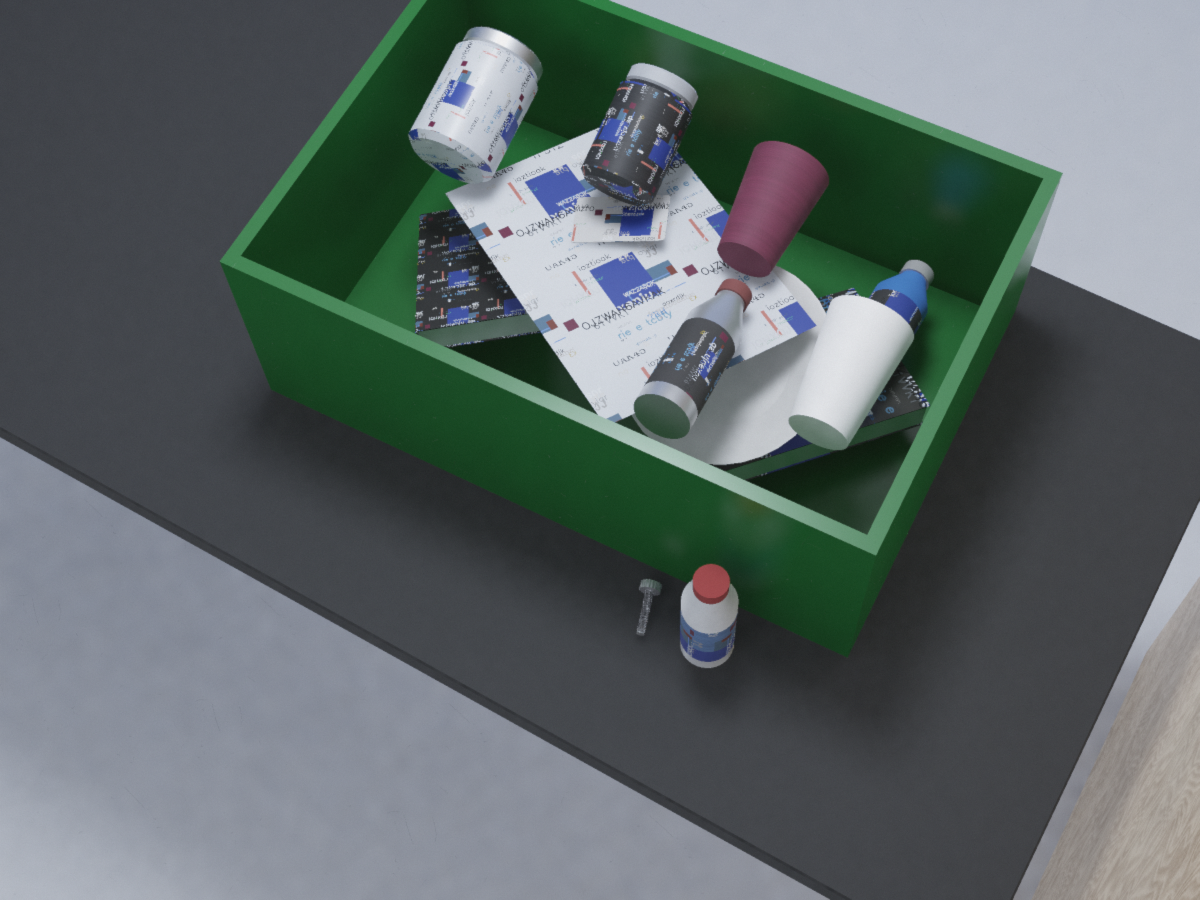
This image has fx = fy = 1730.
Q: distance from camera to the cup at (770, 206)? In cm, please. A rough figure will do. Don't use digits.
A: one hundred forty-nine centimetres
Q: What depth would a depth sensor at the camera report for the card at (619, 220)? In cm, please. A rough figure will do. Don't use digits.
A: one hundred fifty-six centimetres
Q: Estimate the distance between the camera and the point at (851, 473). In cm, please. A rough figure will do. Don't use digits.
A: one hundred fifty-nine centimetres
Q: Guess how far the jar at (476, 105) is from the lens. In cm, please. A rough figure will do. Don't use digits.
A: one hundred fifty-three centimetres
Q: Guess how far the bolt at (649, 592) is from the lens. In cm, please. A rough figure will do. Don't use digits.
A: one hundred fifty-four centimetres
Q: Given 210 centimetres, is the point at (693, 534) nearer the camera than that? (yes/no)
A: yes
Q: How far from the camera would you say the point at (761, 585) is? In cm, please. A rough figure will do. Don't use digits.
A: one hundred forty-eight centimetres
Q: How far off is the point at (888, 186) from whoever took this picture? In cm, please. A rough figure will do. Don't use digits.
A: one hundred fifty-nine centimetres
